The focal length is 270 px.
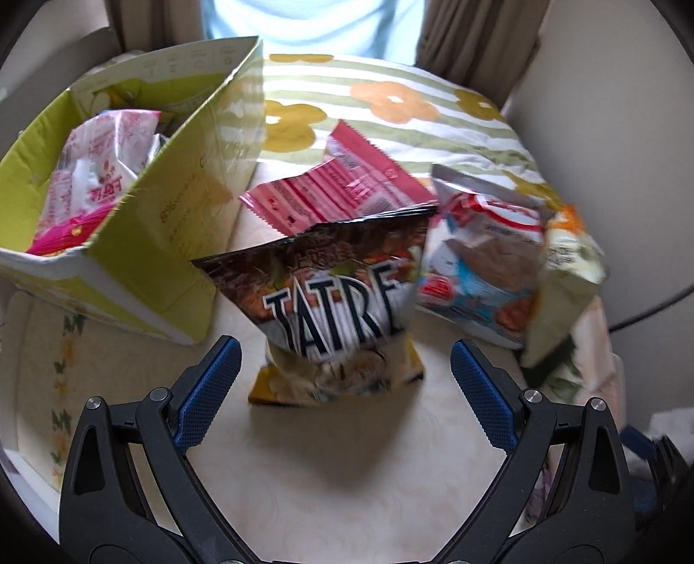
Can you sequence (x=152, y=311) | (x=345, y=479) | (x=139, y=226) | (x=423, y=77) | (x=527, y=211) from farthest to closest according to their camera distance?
(x=423, y=77), (x=527, y=211), (x=345, y=479), (x=152, y=311), (x=139, y=226)

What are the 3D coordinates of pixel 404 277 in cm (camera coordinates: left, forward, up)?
(-2.5, 11.4, -0.4)

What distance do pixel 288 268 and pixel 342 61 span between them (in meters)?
1.04

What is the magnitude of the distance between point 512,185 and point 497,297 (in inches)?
20.21

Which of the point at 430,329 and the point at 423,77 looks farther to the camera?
the point at 423,77

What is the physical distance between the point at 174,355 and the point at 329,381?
12.9cm

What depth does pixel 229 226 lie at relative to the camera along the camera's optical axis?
18.6 cm

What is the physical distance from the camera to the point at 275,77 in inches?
27.90

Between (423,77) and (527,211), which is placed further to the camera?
(423,77)

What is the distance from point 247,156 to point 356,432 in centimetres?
22.6

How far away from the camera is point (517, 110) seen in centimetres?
89.0

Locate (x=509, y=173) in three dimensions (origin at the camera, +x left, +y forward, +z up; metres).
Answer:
(-0.424, 0.572, 0.244)

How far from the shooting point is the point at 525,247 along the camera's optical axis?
14.8cm

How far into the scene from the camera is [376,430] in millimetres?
154

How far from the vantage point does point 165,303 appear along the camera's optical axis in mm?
110

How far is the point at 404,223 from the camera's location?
119mm

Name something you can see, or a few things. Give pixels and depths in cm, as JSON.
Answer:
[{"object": "red packet", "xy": [343, 187], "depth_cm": 16.9}, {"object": "green cardboard box", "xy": [143, 208], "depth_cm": 7.9}]

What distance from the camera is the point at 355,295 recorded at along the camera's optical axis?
0.11 m
